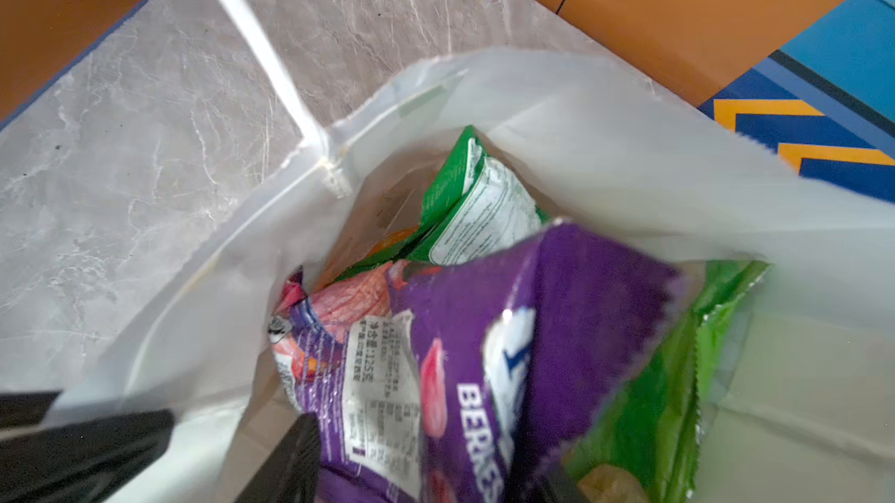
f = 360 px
Which is horizontally closer to the right edge of the image, the big green packet at pixel [653, 415] or the green-white packet at pixel [481, 214]? the big green packet
If this shot were displayed mirrored, like a selfie preview, is the big green packet at pixel [653, 415] on the right or left of the green-white packet at pixel [481, 214]? left
Turn the image upside down: which of the big green packet at pixel [653, 415] or the green-white packet at pixel [481, 214] would now appear lower? the green-white packet
